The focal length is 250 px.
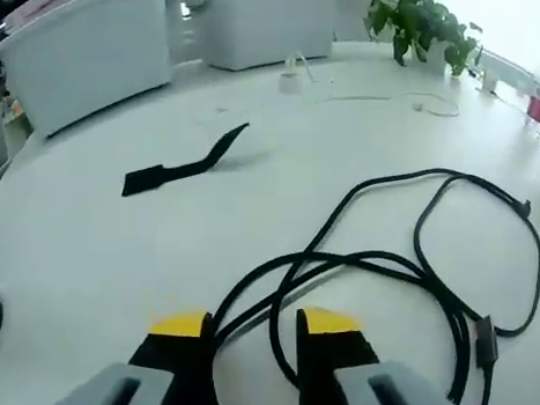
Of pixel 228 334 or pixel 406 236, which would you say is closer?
pixel 228 334

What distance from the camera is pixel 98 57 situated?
343 mm

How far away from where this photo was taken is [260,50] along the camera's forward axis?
0.51 metres

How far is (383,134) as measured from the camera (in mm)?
267

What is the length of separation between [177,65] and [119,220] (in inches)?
29.00

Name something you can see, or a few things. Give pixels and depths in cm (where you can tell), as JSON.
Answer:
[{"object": "black Velcro strap", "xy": [184, 170], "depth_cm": 22.8}, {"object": "white desktop", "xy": [109, 248], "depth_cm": 16.2}, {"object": "thin white cable", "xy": [376, 97]}, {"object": "long black data cable", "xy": [421, 270]}, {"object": "potted plant", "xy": [416, 21], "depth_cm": 47.7}]

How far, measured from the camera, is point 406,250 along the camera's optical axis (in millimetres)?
151

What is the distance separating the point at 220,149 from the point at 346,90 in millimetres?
285

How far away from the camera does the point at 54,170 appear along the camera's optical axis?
26.2 cm

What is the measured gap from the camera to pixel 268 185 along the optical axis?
0.683 ft

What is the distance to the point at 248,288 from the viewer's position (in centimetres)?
14.0

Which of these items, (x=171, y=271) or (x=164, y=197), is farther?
(x=164, y=197)

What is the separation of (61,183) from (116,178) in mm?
105

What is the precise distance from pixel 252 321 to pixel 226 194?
0.11 meters

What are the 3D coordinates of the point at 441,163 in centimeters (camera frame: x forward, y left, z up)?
(22.2, -19.3, 4.1)

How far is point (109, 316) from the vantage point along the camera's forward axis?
0.12 m

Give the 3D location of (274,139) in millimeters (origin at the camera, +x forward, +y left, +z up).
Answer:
(265, -5, 70)

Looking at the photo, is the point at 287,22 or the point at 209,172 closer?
the point at 209,172
